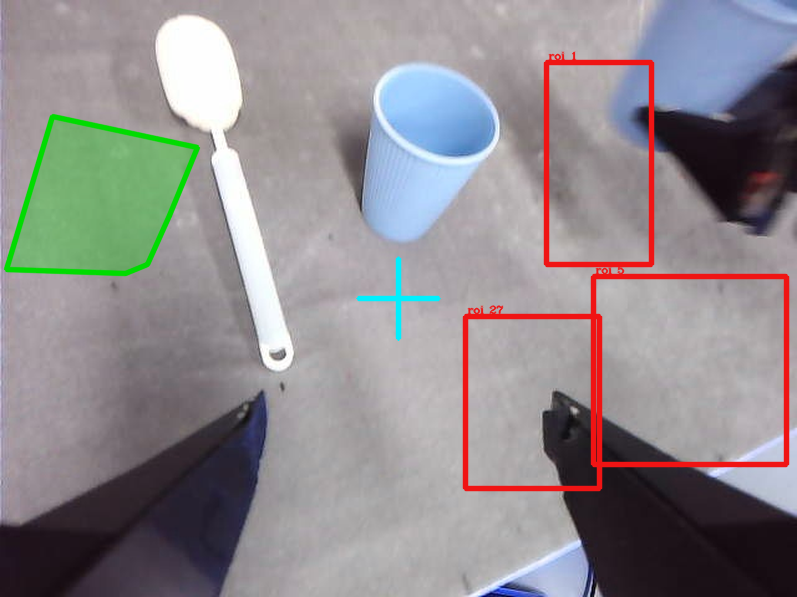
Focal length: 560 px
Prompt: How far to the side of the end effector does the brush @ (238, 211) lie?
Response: Left by 11.5 centimeters

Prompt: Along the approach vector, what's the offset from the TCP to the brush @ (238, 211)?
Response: 26.6 centimeters

